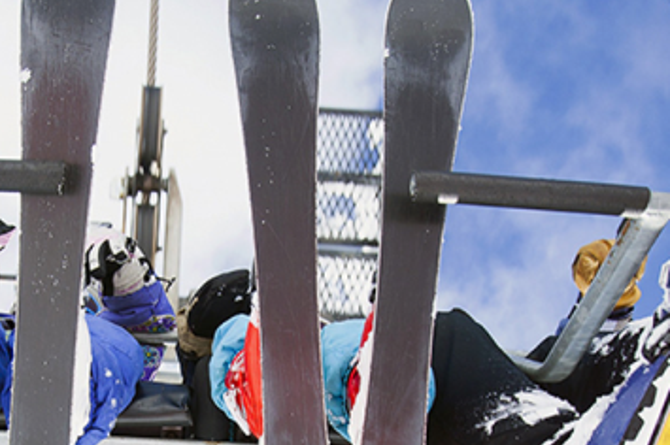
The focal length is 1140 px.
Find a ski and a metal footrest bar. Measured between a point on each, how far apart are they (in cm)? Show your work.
Ski: at (55, 270), depth: about 161.8 cm
Metal footrest bar: at (529, 193), depth: about 148.8 cm
Offset in the image plane: about 64.8 cm
Depth offset = 161.8 - 148.8 = 13.0 cm
Straight-line distance = sqrt(offset in the image plane^2 + depth offset^2) = sqrt(64.8^2 + 13.0^2) = 66.1 cm
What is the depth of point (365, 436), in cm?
162.2
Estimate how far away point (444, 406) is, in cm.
176.8
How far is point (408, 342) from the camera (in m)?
1.611
